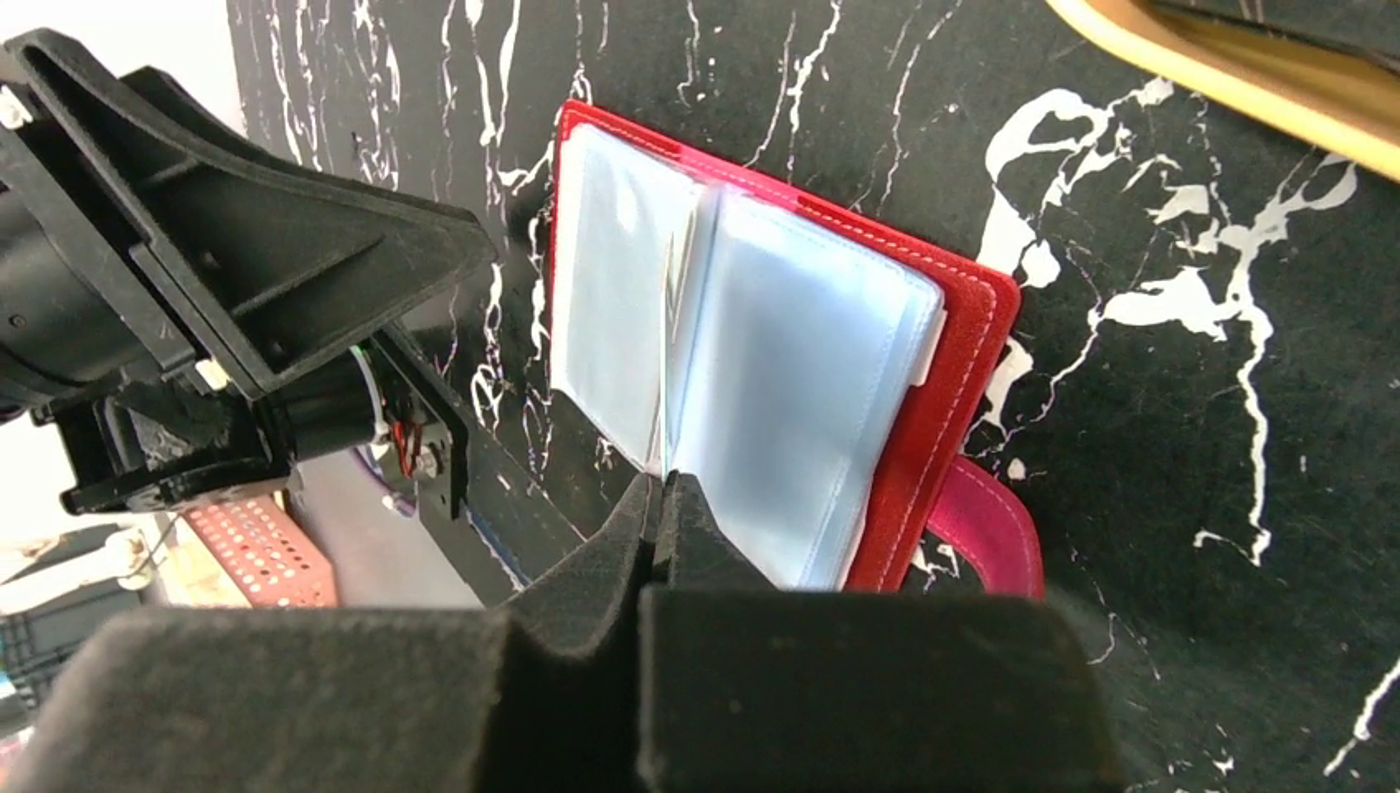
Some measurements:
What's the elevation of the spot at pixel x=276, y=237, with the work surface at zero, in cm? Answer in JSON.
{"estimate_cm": 8.9}
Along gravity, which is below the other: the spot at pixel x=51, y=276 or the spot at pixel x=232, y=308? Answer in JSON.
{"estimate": "spot at pixel x=232, y=308"}
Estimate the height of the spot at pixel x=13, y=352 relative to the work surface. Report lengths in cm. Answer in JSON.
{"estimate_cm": 15.3}
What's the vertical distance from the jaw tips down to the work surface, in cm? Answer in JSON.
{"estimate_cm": 5.8}
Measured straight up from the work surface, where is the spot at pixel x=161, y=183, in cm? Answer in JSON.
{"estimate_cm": 11.2}
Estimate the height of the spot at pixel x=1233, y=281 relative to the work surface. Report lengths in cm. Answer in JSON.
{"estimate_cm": 0.0}
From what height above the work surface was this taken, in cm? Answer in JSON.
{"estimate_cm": 14.2}
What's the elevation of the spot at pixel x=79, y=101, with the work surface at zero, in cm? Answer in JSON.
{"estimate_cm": 12.4}
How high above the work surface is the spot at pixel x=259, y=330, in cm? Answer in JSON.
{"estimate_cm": 9.9}
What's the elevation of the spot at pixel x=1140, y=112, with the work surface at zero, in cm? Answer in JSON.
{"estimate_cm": 0.0}
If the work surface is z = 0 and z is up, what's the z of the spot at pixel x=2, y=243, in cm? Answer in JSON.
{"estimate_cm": 14.7}
